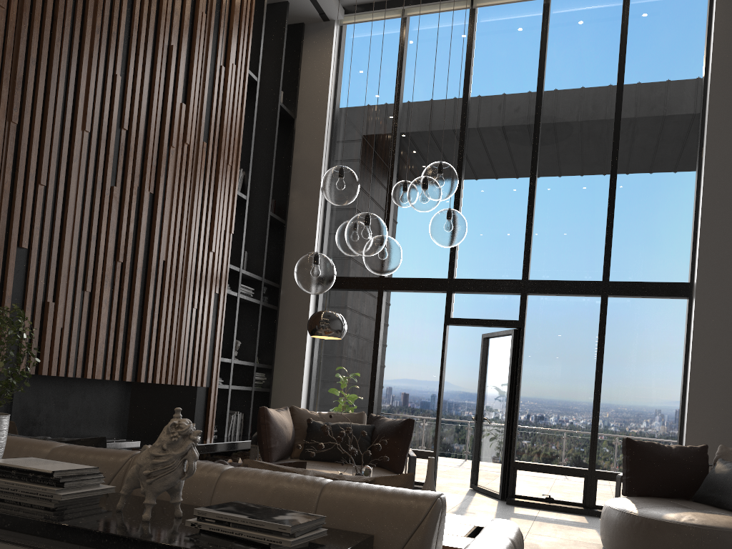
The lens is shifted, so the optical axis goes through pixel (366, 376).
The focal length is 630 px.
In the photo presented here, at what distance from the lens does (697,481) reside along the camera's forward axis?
5.29 meters

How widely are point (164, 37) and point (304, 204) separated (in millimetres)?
2824

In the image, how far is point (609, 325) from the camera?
685 centimetres

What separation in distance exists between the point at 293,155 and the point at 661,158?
4.33m

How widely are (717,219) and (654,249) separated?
652 millimetres

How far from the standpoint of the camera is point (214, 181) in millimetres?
6140

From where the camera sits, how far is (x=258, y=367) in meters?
7.61

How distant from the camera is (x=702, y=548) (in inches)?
166

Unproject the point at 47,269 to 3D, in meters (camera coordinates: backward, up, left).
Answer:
(-4.39, 0.75, 2.23)

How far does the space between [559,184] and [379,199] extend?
7.06 feet

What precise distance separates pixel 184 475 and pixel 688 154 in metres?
6.94

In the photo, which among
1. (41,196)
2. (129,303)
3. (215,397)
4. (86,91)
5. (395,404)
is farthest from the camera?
(395,404)

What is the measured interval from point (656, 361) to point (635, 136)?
2.49 metres

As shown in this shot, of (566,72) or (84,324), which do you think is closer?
(84,324)

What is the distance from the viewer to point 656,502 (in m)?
4.94

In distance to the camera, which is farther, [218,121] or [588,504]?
[588,504]

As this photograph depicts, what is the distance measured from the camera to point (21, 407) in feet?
15.7

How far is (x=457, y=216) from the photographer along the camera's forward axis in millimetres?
3789

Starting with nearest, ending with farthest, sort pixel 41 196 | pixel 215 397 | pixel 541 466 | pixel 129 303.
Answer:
pixel 41 196, pixel 129 303, pixel 215 397, pixel 541 466

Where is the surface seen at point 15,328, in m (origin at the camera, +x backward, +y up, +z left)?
(-1.81, 0.14, 1.01)

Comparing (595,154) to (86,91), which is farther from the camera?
(595,154)

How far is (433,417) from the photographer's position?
745 centimetres

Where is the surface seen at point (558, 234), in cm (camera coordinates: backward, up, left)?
(-709, 160, -218)
